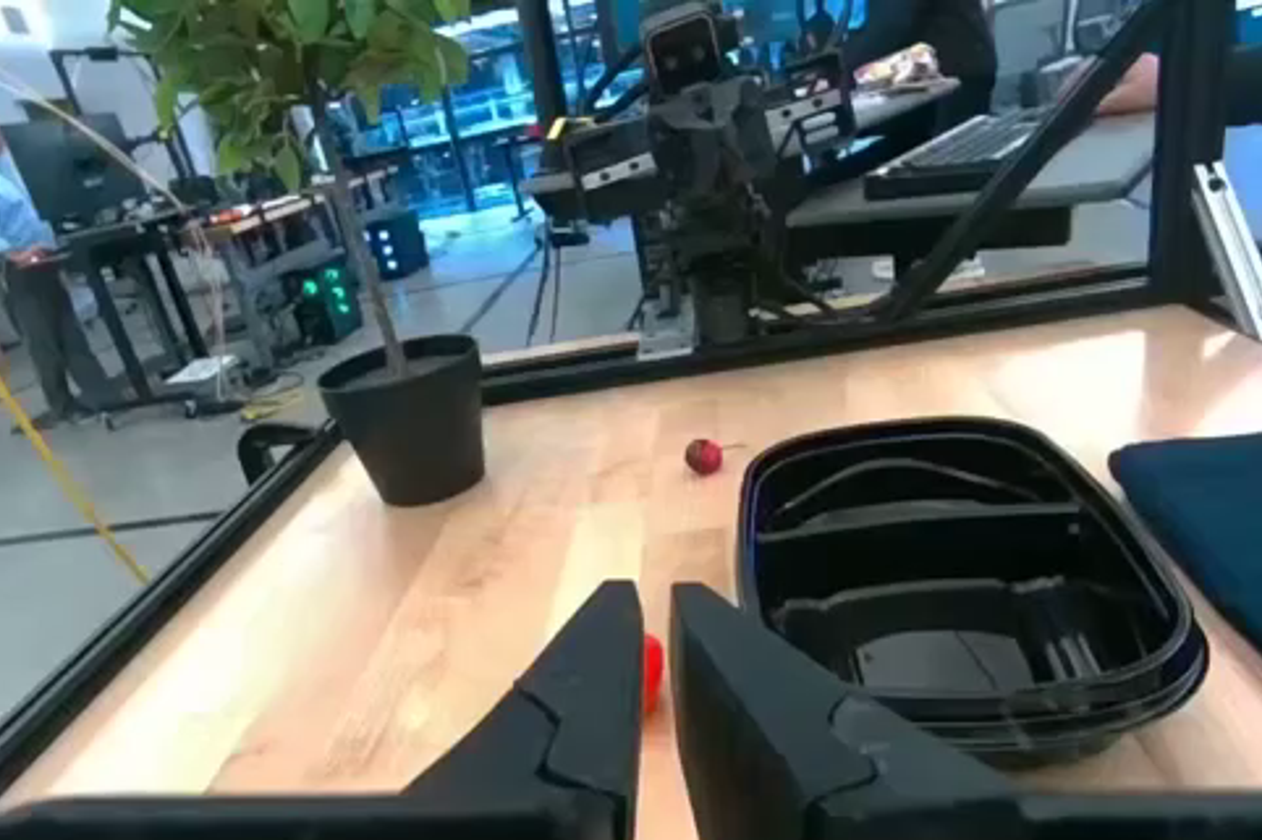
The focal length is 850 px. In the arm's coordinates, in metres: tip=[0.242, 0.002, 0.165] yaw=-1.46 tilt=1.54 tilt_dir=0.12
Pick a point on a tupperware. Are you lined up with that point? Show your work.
Tupperware: at (970, 590)
Spot straight below the gripper: below the picture
Gap right in the picture: about 0.137 m
Gap up in the picture: about 0.245 m
Picture right, in the arm's axes = (cos(yaw), sin(yaw)) = (cos(-1.46), sin(-1.46)) = (0.111, -0.994)
Picture up, in the arm's axes = (-sin(yaw), cos(yaw)) = (0.994, 0.111)
Move = gap right * picture right + gap up * picture up = 0.137 * (0.111, -0.994) + 0.245 * (0.994, 0.111) = (0.259, -0.109) m
Target = tip + move = (0.242, 0.002) + (0.259, -0.109) = (0.501, -0.107) m
Length of the move = sqrt(0.259^2 + (-0.109)^2) = 0.281 m
Lined up (within 0.02 m)? 0.281 >= 0.02, so no
